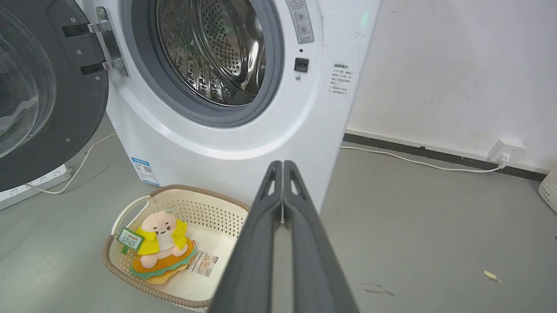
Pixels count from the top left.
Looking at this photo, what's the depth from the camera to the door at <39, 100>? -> approx. 39.0 centimetres
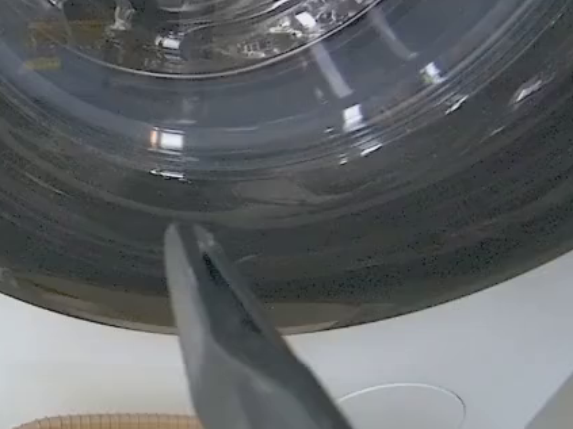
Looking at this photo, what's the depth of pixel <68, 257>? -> approx. 34.9 centimetres
